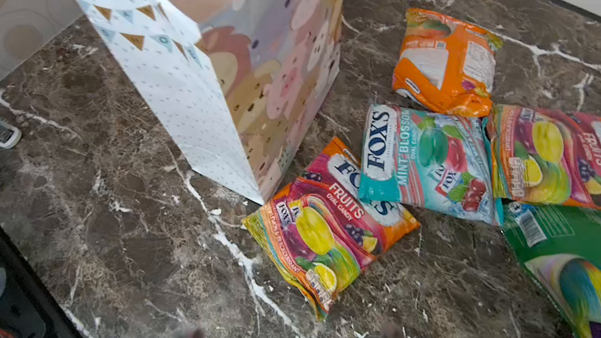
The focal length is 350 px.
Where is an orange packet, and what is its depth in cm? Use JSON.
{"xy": [443, 71], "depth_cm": 41.8}
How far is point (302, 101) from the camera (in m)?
0.37
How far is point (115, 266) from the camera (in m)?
0.40
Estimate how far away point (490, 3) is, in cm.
51.9
